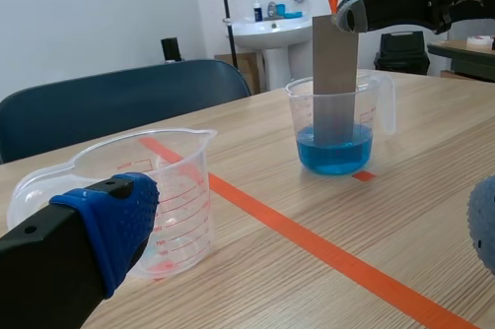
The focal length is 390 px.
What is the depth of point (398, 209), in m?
0.33
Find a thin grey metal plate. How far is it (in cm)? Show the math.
Location: (335, 47)
Endpoints: (335, 26), (335, 145)
Size in pixels = 145 - 26 = 119 px
True size ≈ 10.6 cm
Depth = focal length * true size / size in pixels = 390 * 10.6 / 119 = 34.7 cm
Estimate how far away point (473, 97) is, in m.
0.61
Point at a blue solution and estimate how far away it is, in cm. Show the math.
Location: (339, 160)
Endpoints: (299, 151), (371, 148)
Size in pixels = sqrt((371 - 299)^2 + (151 - 148)^2) = 72 px
True size ≈ 7.3 cm
Depth = focal length * true size / size in pixels = 390 * 7.3 / 72 = 39.5 cm
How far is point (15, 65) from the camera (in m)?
1.86
